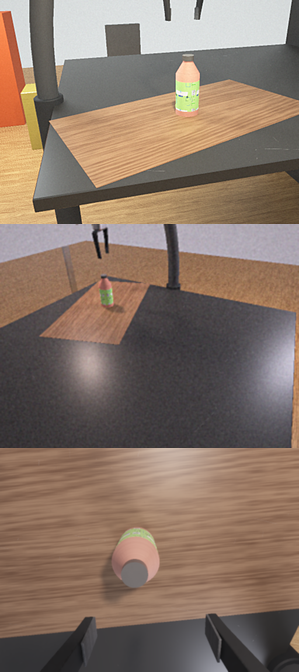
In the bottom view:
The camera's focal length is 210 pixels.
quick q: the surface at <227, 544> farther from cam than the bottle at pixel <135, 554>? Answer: yep
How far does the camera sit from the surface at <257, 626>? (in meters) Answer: 0.448 m
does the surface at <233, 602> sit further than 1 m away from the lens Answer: nope
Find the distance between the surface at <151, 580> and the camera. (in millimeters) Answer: 409 mm
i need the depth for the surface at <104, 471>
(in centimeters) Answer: 35.2 cm
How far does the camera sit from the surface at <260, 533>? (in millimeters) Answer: 392 mm
